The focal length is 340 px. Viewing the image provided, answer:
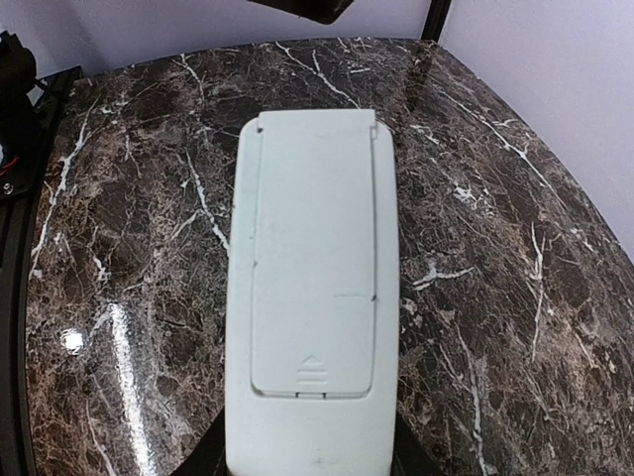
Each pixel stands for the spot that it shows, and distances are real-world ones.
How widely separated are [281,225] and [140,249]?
25.2 cm

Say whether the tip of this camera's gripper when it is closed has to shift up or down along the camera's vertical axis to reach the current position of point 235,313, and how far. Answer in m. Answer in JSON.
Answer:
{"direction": "up", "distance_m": 0.037}

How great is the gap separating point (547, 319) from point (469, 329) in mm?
98

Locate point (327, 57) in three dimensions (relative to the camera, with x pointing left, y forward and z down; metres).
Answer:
(-0.032, 0.499, -0.295)

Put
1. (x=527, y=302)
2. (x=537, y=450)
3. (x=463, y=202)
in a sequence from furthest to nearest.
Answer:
1. (x=463, y=202)
2. (x=527, y=302)
3. (x=537, y=450)

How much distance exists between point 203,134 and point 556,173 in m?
0.488

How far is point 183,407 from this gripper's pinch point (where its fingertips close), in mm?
160

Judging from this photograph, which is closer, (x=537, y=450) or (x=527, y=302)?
(x=537, y=450)

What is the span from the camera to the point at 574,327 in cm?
26.8

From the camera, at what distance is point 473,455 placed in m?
0.202

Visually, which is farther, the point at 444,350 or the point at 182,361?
the point at 444,350

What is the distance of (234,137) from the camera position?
36.5 cm

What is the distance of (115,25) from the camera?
1.399ft

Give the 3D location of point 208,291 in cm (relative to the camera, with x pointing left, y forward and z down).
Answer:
(7.9, 26.2, 4.2)

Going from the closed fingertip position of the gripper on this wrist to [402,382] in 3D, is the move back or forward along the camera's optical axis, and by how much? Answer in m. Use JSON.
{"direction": "forward", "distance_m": 0.141}

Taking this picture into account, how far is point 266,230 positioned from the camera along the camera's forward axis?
69mm

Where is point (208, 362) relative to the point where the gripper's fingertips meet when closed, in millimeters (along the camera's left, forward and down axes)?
(73, 137, 38)

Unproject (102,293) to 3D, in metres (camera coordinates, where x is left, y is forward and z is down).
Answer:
(0.173, 0.249, 0.046)

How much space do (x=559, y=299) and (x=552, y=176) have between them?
8.26 inches

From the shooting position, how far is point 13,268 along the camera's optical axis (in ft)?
0.809

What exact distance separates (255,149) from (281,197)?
1.3cm

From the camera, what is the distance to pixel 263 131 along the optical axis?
0.073m

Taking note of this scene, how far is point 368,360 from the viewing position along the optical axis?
63mm

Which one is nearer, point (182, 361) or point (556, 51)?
point (182, 361)

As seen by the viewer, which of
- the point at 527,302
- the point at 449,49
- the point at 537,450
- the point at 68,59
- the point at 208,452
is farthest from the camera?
the point at 449,49

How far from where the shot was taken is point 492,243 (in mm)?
316

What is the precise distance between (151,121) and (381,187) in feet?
1.292
